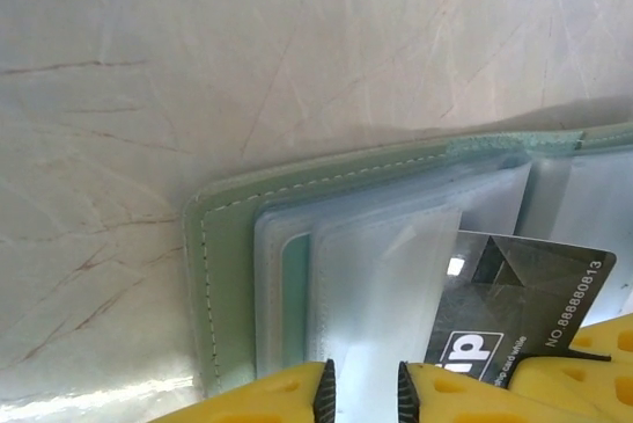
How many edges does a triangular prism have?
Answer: Nine
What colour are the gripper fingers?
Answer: Yellow with black tips
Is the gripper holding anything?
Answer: Nothing is clearly held between the gripper's fingers, though they are over the open card holder.
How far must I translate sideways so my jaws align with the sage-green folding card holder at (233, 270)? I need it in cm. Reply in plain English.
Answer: Best guess: 2.5cm to the left.
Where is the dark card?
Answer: The dark card is in one of the clear sleeves of the card holder.
